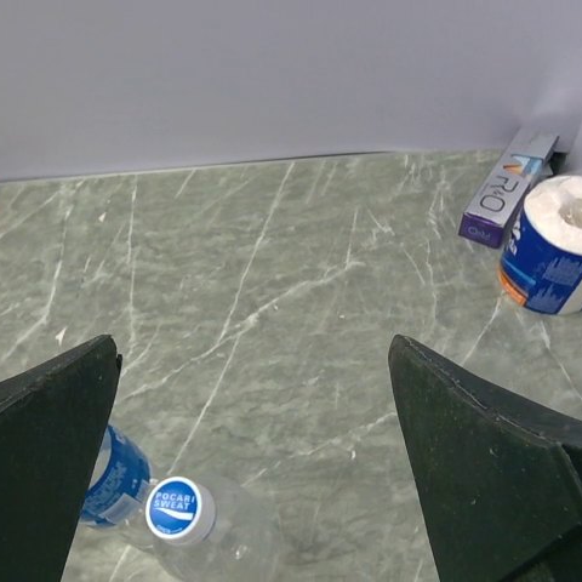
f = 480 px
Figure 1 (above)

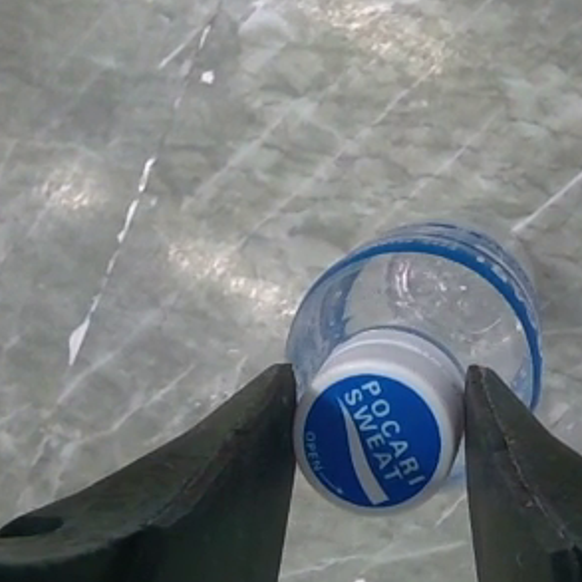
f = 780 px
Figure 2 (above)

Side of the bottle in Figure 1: left.
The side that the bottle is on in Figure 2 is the right.
